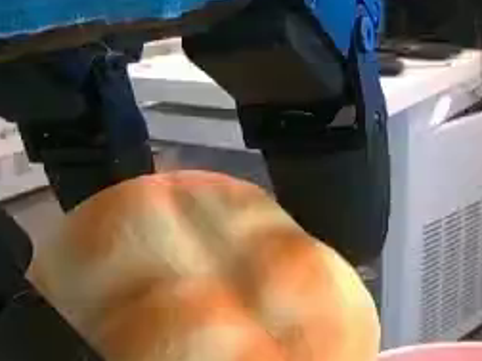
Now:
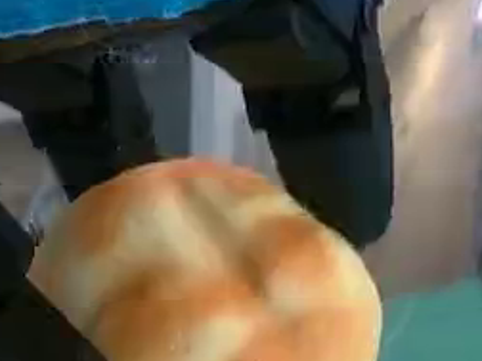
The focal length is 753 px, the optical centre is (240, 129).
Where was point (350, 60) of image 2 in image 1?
moved
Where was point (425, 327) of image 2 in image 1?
out of view
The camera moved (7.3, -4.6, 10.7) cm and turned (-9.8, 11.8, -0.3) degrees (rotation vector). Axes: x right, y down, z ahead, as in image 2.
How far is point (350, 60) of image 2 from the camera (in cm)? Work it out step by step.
Match in image 1: it moved, so can't triangulate
Estimated depth: about 14.0 cm
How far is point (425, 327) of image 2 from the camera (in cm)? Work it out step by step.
Match in image 1: out of view, so can't triangulate
Estimated depth: about 45.9 cm
